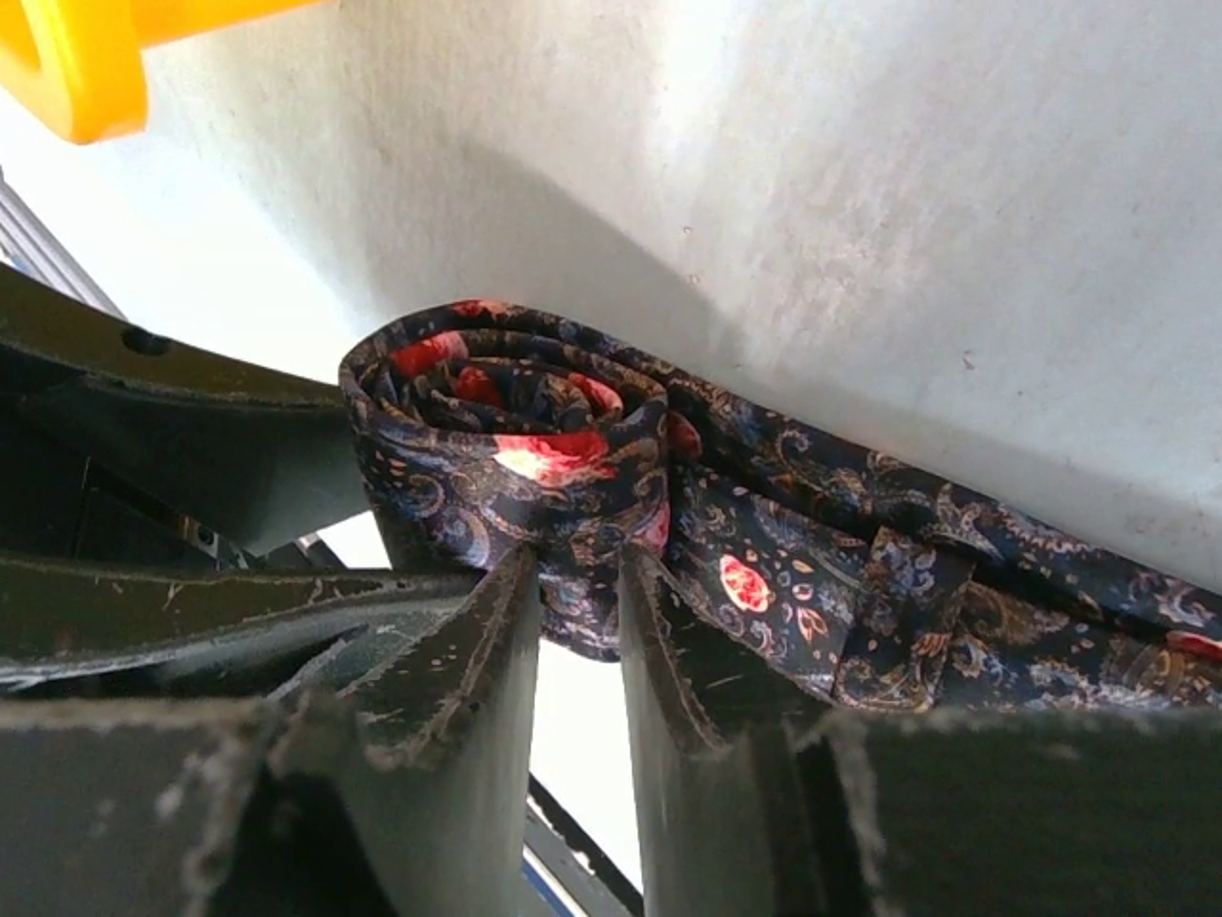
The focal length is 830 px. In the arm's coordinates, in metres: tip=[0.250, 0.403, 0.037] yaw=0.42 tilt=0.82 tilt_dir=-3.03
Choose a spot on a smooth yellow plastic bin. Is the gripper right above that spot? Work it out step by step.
Smooth yellow plastic bin: pixel (52, 46)
Where the gripper would land: (587, 550)
Gap right in the image ≈ -0.071 m
Gap up in the image ≈ 0.082 m
Image right, in the arm's axes = (cos(yaw), sin(yaw)) = (cos(0.42), sin(0.42)) = (0.913, 0.408)
Image up, in the arm's axes = (-sin(yaw), cos(yaw)) = (-0.408, 0.913)
Move = gap right · image right + gap up · image up = -0.071 · (0.913, 0.408) + 0.082 · (-0.408, 0.913) = (-0.098, 0.046) m
Goal = tip + move = (0.250, 0.403) + (-0.098, 0.046) = (0.152, 0.449) m
Length of the move = √((-0.098)² + 0.046²) = 0.108 m
Lined up (within 0.02 m)? 0.108 ≥ 0.02, so no
